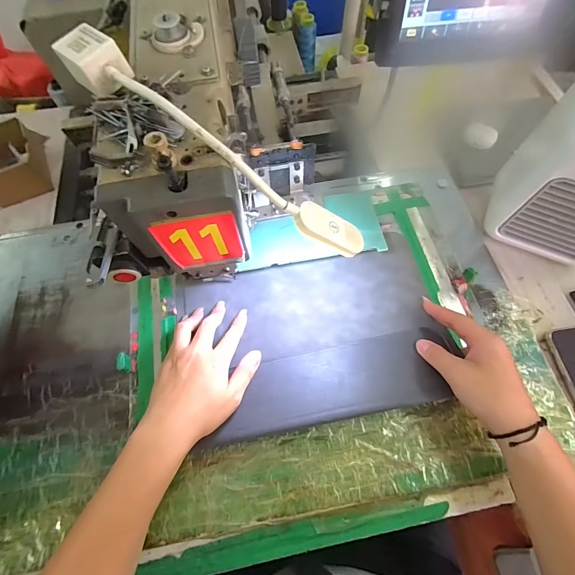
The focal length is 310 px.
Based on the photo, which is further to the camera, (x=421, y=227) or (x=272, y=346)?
(x=421, y=227)

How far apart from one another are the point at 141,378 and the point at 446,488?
1.283ft

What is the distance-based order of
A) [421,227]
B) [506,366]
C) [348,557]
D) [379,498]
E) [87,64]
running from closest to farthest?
[87,64] → [506,366] → [379,498] → [348,557] → [421,227]

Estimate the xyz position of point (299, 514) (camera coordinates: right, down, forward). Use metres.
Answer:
(0.013, 0.251, 0.341)

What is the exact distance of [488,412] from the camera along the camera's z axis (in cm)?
30.8

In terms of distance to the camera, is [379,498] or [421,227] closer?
[379,498]

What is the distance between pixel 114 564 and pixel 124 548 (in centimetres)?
1.3

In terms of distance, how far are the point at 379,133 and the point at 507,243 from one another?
11.39 inches

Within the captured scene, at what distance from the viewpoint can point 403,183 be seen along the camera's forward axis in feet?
1.69

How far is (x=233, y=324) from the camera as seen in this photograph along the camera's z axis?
415 mm

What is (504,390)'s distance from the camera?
11.80 inches

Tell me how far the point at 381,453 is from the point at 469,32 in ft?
1.64

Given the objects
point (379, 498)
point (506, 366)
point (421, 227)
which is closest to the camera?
point (506, 366)

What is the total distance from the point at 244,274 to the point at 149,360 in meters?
0.17

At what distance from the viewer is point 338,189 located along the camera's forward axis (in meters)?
0.52

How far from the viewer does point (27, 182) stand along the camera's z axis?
50.7 centimetres

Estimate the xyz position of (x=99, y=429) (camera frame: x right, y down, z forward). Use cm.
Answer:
(-23.0, 17.4, 37.7)

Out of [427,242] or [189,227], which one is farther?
[427,242]

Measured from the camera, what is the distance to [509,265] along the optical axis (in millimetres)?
465

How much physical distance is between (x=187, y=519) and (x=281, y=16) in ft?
3.24

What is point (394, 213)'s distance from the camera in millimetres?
490

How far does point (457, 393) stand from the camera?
32.7 centimetres

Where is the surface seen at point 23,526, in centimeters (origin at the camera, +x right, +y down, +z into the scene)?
(-29.3, 26.5, 34.2)
